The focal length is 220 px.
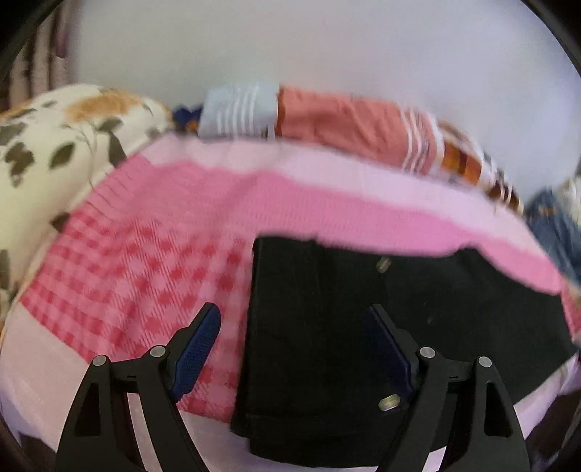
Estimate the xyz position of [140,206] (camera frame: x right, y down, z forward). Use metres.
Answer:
(-0.185, -0.048, 0.228)

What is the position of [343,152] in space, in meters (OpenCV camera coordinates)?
(0.107, -0.191, 0.422)

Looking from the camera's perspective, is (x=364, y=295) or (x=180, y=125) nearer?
(x=364, y=295)

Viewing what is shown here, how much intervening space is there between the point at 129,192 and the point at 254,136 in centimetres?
25.2

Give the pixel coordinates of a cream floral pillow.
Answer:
(47, 153)

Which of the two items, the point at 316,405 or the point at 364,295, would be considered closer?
the point at 316,405

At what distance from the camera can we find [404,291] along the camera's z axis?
0.176 meters

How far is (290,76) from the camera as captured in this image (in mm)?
434

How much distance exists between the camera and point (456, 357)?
0.150 metres

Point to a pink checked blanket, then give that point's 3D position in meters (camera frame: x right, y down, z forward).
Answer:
(145, 275), at (-0.135, 0.028, 0.175)

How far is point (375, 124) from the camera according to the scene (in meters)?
0.395

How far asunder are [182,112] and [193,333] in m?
0.454

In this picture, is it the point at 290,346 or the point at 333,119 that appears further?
the point at 333,119

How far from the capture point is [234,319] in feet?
0.563

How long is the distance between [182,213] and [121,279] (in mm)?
104

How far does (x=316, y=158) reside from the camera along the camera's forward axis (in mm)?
381

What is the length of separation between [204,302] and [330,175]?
273mm

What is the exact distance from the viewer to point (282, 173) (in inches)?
12.89

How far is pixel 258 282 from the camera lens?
0.148 m
